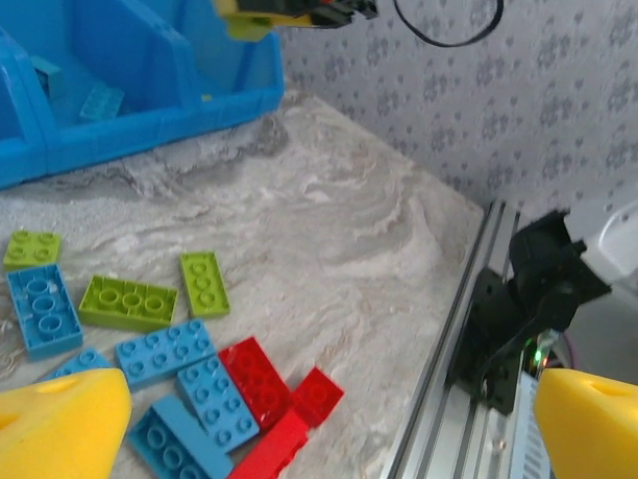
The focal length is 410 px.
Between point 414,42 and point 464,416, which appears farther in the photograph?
point 414,42

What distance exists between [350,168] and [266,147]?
0.413 ft

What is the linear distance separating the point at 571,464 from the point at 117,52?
53.4cm

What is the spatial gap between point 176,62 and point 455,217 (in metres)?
0.426

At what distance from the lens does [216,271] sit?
0.370m

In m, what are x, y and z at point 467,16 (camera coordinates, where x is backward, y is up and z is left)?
(-0.598, 0.331, -0.220)

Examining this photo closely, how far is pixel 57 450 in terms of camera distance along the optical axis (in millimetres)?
72

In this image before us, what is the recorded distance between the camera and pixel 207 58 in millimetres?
590

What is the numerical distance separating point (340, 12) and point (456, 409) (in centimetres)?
35.1

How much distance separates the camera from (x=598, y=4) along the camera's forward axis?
1.713ft

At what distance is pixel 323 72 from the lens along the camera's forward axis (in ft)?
2.451

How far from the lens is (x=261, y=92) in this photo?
0.523 meters

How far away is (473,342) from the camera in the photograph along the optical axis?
0.431 metres

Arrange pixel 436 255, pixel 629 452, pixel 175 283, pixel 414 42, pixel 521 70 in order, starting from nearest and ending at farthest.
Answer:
pixel 629 452 → pixel 175 283 → pixel 436 255 → pixel 521 70 → pixel 414 42

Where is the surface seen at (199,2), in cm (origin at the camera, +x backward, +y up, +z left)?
(-56.0, 32.6, 16.5)

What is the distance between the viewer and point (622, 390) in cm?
7.7

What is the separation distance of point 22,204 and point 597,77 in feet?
2.316

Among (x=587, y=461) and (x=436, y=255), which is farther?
(x=436, y=255)

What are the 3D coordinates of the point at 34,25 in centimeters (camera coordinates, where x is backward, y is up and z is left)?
(-47.1, 24.6, 32.7)

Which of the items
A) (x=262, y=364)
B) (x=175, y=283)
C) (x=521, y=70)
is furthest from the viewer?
(x=521, y=70)

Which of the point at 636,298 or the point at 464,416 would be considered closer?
the point at 464,416

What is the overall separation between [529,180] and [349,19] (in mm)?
503

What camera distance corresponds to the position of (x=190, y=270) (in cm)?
36.2
